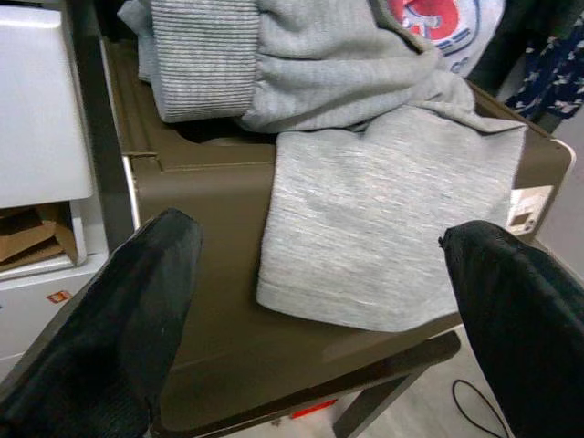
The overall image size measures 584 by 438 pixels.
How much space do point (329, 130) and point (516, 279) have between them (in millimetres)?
162

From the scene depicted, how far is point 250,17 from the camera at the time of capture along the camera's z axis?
0.16 meters

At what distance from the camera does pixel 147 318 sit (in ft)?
0.22

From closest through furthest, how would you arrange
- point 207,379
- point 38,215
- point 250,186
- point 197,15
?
point 197,15
point 250,186
point 207,379
point 38,215

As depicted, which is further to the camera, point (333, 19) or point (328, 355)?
point (328, 355)

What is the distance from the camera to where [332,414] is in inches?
31.47

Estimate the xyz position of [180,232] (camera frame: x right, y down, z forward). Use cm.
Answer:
(-2.6, 0.3, 8.6)

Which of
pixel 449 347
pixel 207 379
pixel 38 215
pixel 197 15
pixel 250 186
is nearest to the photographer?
pixel 197 15

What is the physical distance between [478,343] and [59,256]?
43.2cm

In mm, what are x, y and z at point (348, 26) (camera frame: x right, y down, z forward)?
(28, -95, 175)

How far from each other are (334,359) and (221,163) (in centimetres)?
18.4

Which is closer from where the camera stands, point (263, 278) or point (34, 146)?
point (263, 278)

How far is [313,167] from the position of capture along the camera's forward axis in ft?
0.65

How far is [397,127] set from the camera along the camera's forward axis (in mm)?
226

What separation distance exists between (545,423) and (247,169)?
155mm

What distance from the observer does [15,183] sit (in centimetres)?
27.6

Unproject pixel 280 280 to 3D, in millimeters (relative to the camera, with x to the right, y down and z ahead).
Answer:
(-6, 32, 194)

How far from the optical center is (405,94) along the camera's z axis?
22.3 centimetres

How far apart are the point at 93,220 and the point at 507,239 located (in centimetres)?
39.4

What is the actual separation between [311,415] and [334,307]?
713mm

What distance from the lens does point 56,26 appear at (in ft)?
0.72

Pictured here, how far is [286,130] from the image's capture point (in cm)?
21.1

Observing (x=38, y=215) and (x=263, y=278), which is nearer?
(x=263, y=278)
